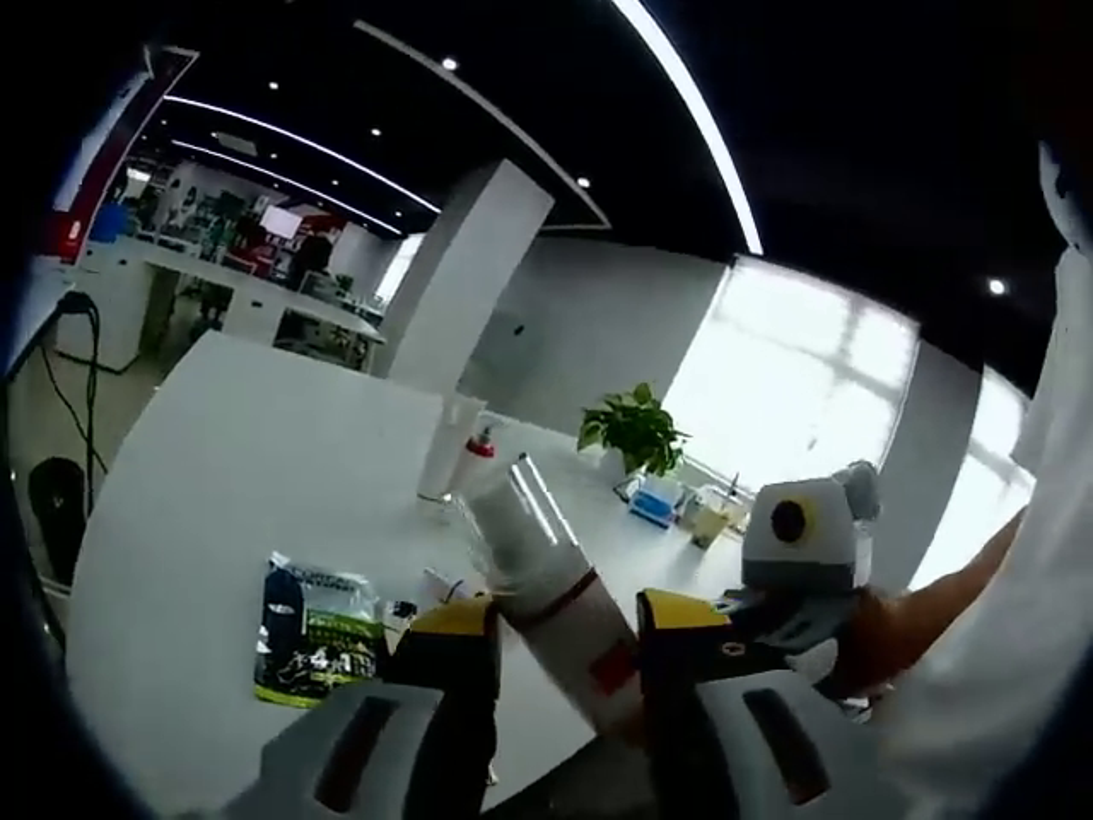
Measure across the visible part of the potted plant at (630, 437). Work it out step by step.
Actual span ≈ 27.4 cm
Endpoints: (605, 456), (665, 411)
Apparent span = sqrt((665 - 605)^2 + (456 - 411)^2) = 75 px
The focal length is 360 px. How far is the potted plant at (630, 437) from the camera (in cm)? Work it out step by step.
Depth = focal length * actual span / apparent span = 360 * 27.4 / 75 = 131.5 cm
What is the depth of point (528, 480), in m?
0.095
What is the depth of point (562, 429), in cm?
319.8
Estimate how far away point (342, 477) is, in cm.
45.2
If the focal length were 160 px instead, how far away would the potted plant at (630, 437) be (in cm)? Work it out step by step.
Depth = focal length * actual span / apparent span = 160 * 27.4 / 75 = 58.5 cm
